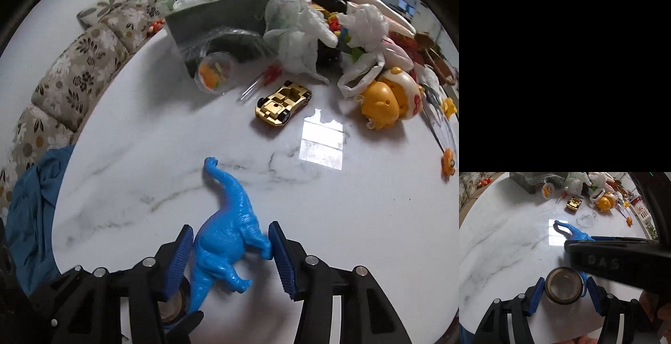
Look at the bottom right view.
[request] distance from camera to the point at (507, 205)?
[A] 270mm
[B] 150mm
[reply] B
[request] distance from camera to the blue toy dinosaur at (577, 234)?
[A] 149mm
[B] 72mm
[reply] A
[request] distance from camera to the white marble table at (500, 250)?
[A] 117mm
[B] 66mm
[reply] A
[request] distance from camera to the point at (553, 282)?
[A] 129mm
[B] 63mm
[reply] A
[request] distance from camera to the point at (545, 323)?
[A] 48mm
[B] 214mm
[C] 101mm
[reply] C
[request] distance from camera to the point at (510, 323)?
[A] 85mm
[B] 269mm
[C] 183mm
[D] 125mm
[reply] A
